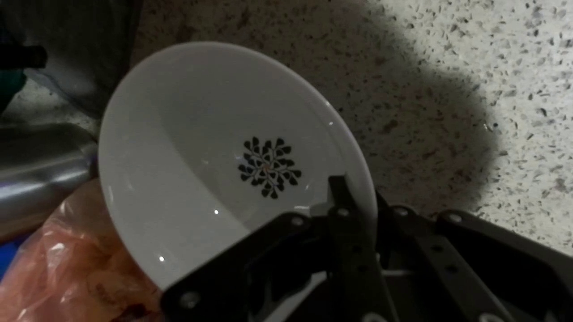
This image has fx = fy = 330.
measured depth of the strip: No strip in view
the spot at (154,191) depth: 20.3 centimetres
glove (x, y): Glove not found
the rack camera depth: Not in frame
camera range to the spot at (215,81): 16.5 centimetres
